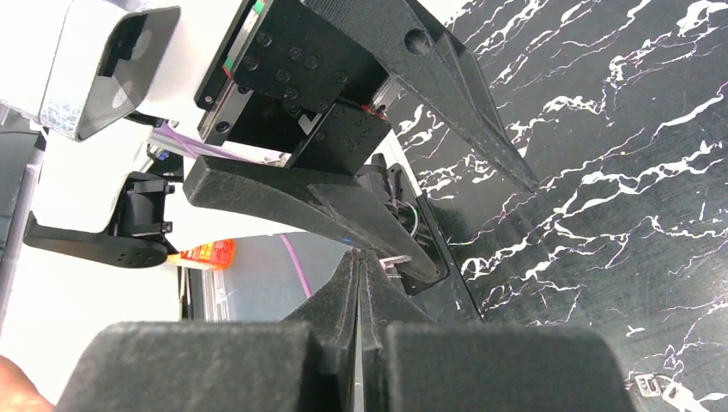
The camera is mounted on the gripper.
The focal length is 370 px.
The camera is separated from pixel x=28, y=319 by 169.2 centimetres.
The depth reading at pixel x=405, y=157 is 58.2 centimetres.
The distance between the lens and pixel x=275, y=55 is 13.3 centimetres.
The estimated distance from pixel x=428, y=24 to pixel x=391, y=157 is 44.7 centimetres.
